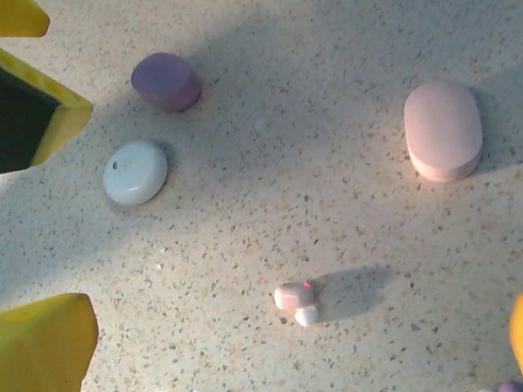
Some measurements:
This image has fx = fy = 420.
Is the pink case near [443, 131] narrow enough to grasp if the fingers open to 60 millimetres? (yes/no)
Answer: yes
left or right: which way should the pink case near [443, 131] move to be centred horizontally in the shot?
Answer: left
